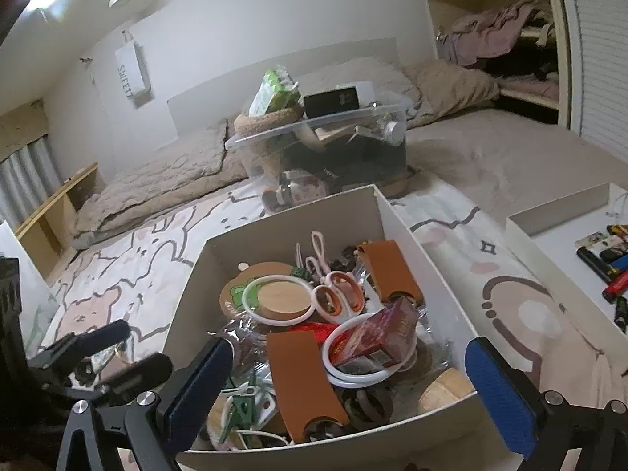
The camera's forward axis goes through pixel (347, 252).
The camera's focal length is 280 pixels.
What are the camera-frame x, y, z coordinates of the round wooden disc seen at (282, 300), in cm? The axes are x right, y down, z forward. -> (-7.6, 4.4, 29.7)
